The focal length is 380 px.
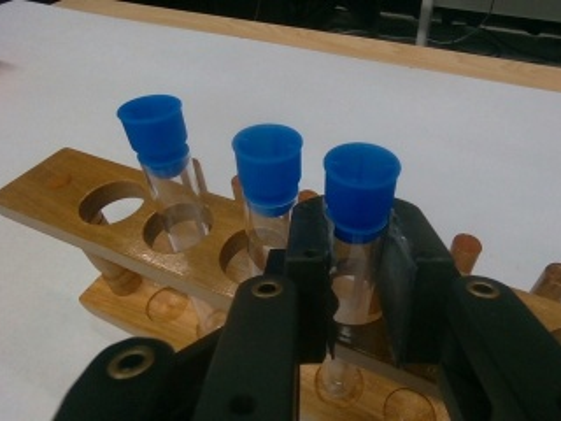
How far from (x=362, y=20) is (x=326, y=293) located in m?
1.90

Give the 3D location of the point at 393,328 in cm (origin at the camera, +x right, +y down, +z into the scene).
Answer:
(2.4, 2.5, 7.9)

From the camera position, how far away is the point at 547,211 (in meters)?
0.22

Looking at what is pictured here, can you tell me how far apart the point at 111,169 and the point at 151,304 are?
7.2cm

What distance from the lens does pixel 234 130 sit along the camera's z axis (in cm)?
31.7

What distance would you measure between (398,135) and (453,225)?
0.10 metres

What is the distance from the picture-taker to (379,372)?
3.32 inches

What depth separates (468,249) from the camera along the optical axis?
12.1 centimetres

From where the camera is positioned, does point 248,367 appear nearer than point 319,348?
Yes

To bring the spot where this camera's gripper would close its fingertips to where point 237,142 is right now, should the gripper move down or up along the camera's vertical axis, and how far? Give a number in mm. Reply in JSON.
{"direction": "up", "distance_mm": 22}

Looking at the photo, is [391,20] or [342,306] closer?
[342,306]

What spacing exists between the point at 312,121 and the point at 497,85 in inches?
7.01

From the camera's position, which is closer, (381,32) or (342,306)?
(342,306)

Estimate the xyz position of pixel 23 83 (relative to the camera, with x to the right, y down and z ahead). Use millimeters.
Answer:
(-258, -129, 407)

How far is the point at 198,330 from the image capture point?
175mm

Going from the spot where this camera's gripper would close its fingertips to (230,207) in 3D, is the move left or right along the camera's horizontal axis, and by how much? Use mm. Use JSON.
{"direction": "left", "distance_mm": 36}

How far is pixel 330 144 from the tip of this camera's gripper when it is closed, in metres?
0.19

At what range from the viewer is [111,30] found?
49.2 centimetres

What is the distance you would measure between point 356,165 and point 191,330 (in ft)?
0.45

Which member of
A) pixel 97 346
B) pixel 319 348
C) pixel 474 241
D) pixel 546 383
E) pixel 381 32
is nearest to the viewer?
pixel 546 383

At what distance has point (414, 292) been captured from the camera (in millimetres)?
70

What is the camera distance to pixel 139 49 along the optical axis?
17.48 inches

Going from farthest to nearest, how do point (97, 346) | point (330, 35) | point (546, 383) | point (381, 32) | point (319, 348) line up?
1. point (381, 32)
2. point (330, 35)
3. point (97, 346)
4. point (319, 348)
5. point (546, 383)

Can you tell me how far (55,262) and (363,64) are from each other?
31.5cm

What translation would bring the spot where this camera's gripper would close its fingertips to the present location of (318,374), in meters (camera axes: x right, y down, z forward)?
(-0.003, 0.062, 0.046)

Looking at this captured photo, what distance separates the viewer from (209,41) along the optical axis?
1.458ft

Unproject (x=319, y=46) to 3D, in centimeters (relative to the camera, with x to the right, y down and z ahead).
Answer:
(4.8, -19.9, 45.8)
